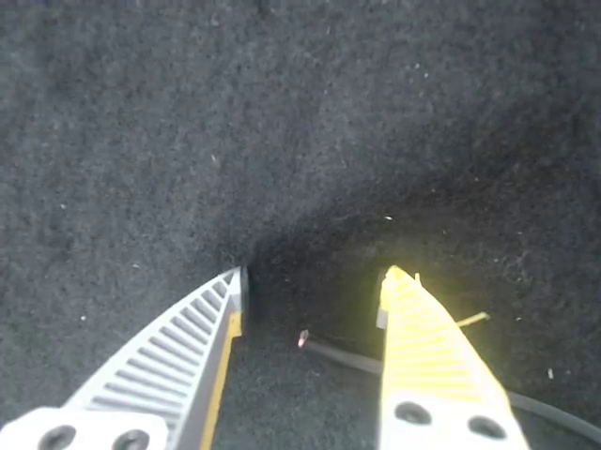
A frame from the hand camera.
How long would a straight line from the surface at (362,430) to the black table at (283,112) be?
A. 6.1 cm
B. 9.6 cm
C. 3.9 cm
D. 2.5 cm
B.
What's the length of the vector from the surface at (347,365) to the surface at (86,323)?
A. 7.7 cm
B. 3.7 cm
A.
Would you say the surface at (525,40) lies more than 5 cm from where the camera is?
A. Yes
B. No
A.
